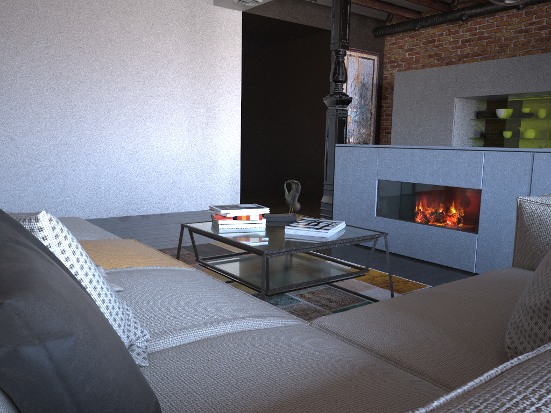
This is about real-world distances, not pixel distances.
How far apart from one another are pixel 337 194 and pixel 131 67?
267 centimetres

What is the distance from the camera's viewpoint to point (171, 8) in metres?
5.29

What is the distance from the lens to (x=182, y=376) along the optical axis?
88 centimetres

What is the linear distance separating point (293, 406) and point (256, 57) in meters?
8.01

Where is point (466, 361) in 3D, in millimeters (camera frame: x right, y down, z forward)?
(416, 331, 1038)

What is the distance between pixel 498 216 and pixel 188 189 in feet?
11.9

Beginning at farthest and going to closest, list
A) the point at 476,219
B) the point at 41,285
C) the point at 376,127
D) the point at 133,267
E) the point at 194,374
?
1. the point at 376,127
2. the point at 476,219
3. the point at 133,267
4. the point at 194,374
5. the point at 41,285

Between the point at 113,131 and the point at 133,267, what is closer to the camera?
the point at 133,267

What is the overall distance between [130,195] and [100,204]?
34 centimetres

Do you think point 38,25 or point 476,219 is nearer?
point 476,219

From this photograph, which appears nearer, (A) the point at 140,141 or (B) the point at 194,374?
(B) the point at 194,374

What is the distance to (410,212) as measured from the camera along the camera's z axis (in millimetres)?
3567

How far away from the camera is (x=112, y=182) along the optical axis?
5136mm

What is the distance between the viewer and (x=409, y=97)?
20.4ft

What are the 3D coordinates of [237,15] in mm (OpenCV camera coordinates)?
(-460, -2352, 5790)

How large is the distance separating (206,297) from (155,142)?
4.30 metres

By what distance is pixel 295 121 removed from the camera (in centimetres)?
749

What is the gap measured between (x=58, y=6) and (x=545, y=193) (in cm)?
451

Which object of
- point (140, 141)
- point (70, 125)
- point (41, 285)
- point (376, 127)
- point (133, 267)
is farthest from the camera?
point (376, 127)

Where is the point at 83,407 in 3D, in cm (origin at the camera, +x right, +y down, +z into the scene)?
(-21, 22, 52)

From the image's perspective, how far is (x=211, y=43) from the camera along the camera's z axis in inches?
222

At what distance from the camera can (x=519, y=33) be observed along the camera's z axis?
5.75 metres

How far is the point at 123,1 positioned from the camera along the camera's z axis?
4.97 metres
